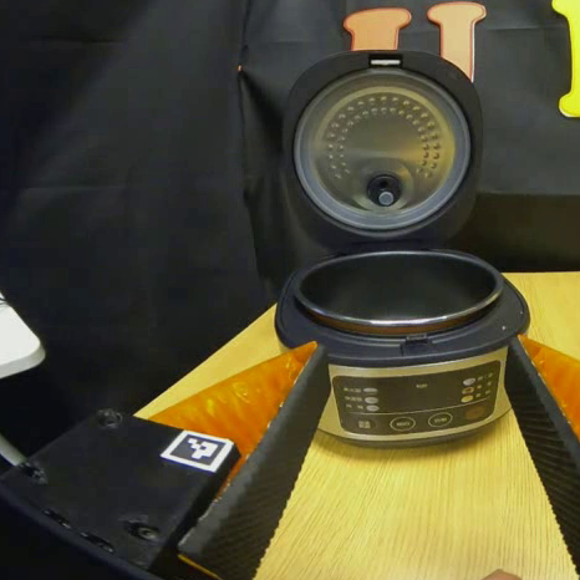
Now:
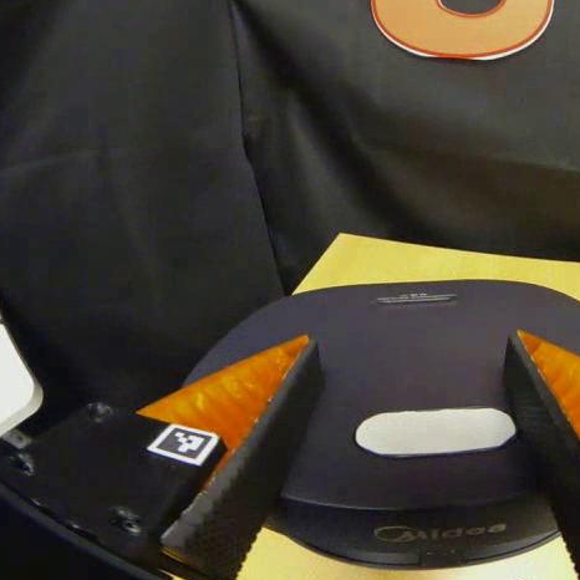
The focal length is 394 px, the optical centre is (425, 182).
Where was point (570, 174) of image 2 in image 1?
[496, 198]
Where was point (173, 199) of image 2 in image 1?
[180, 235]
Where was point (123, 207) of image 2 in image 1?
[136, 236]
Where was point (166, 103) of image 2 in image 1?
[184, 154]
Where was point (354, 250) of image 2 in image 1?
hidden
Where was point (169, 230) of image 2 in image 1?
[173, 262]
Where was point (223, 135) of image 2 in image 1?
[227, 186]
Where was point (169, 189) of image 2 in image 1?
[178, 226]
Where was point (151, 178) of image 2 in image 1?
[164, 214]
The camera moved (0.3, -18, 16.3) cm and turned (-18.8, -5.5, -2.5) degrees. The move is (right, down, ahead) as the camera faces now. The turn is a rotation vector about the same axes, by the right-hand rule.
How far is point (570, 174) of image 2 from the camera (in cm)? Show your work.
Same point in image 1: (496, 198)
Lens distortion: too large to triangulate
Depth by eye ≈ 52.1 cm
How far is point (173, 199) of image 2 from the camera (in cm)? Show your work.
Same point in image 1: (180, 235)
Lens distortion: too large to triangulate
Depth by eye ≈ 62.4 cm
